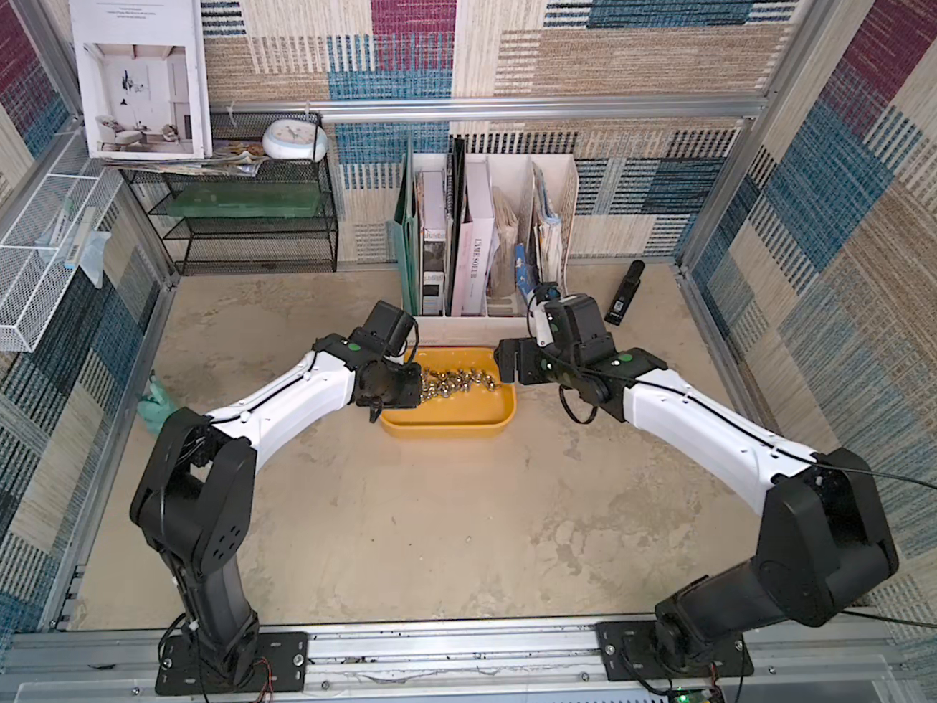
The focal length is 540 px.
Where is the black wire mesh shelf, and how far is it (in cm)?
(245, 209), 95.5 cm
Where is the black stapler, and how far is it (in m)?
(629, 285), 1.133 m
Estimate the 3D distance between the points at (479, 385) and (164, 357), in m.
0.625
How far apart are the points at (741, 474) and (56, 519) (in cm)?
96.4
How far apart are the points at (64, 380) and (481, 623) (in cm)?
76.3
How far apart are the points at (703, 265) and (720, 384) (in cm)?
30.5
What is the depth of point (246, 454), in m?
0.477
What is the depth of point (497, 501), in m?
0.900
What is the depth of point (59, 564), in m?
0.879
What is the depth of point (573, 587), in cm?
81.3
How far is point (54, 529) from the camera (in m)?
0.878
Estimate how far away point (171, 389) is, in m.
1.036
